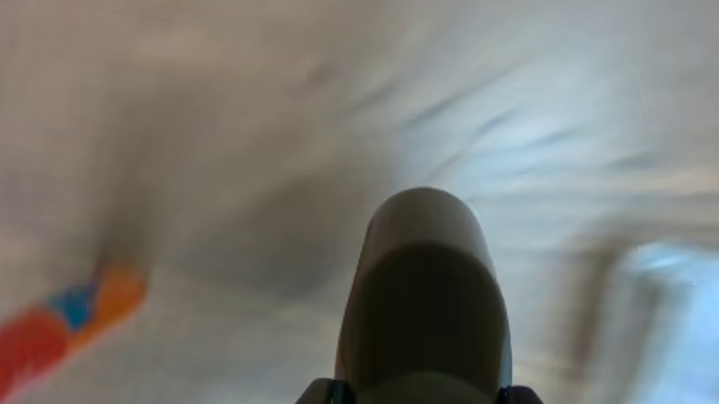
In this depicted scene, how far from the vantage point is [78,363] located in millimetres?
304

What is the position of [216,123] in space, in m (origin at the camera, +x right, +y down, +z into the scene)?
(-0.071, -0.039, 0.291)

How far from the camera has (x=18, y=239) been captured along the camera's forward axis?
30.0 cm

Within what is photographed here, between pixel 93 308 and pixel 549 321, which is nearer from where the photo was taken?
pixel 93 308

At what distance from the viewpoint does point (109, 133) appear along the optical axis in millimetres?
293

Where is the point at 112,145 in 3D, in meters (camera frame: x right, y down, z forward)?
(-0.122, -0.028, 0.294)

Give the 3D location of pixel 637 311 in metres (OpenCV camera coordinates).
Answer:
(0.152, 0.060, 0.290)

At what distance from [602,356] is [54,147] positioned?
0.305m

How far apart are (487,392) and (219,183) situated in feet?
0.751

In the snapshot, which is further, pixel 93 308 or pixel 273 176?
pixel 273 176

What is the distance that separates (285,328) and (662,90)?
0.235 m

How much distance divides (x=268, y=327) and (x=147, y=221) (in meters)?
0.081

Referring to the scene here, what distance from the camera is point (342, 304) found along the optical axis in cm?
29.6

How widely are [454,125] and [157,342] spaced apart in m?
0.190

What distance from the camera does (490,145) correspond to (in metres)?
0.286

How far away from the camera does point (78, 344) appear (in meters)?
0.239

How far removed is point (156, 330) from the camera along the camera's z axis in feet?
0.987

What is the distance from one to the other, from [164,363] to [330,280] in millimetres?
97

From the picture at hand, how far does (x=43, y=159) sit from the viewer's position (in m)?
0.296

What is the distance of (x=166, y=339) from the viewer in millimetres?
301
